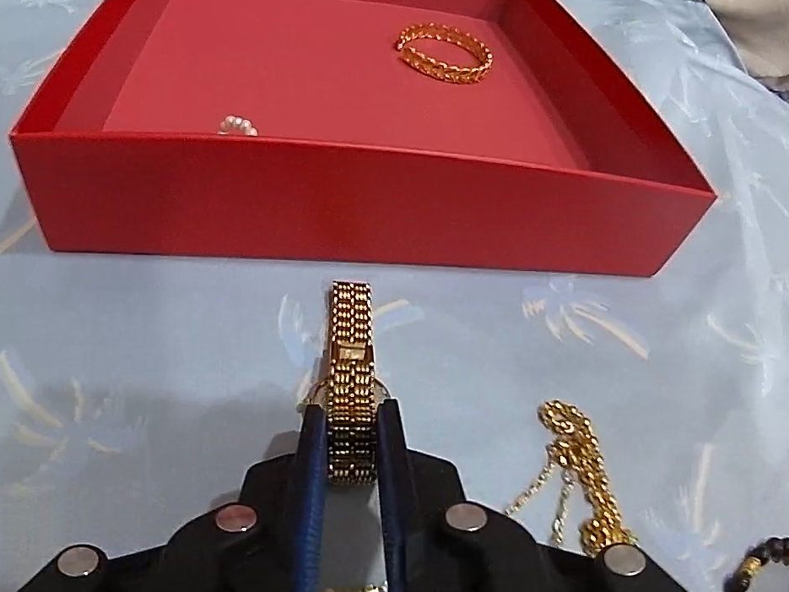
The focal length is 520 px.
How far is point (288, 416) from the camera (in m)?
0.14
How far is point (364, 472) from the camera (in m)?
0.12
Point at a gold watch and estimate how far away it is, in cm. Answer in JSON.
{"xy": [352, 327], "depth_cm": 15.1}
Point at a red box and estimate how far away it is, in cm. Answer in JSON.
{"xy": [350, 209], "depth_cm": 15.4}
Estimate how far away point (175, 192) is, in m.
0.14
